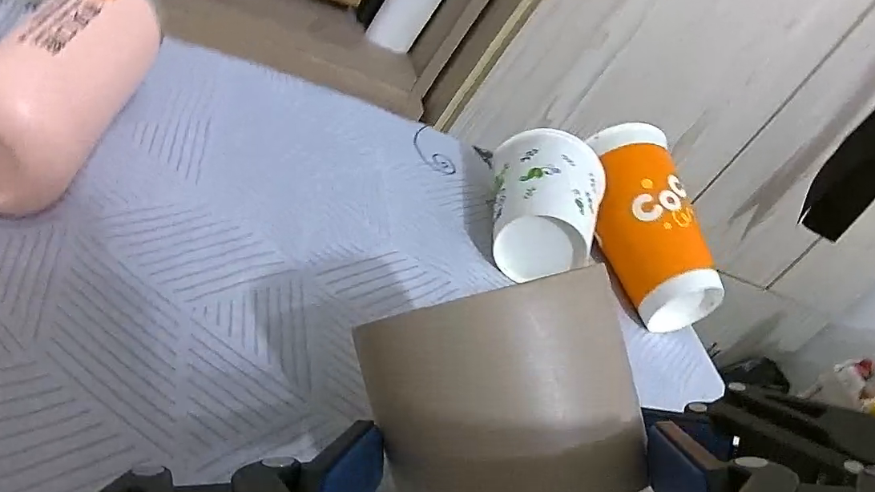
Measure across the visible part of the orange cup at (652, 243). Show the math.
True size ≈ 15.4 cm
Edges: (608, 128), (685, 326)
Size in the image = √((685 - 608)² + (326 - 128)²) = 212 px
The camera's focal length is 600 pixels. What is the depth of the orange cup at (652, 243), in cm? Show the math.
Distance from the camera = focal length × true size / size in the image = 600 × 15.4 / 212 = 43.6 cm
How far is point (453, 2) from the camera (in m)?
0.643
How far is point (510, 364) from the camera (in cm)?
12.7
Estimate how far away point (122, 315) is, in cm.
17.7
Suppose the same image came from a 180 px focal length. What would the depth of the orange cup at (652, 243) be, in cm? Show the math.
Distance from the camera = focal length × true size / size in the image = 180 × 15.4 / 212 = 13.1 cm
